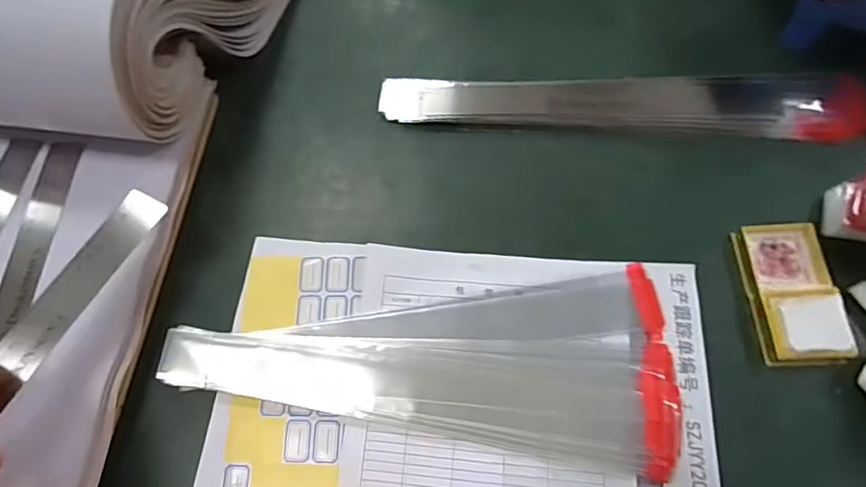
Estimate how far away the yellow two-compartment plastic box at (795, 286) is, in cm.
39.8
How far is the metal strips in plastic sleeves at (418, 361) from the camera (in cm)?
40.6
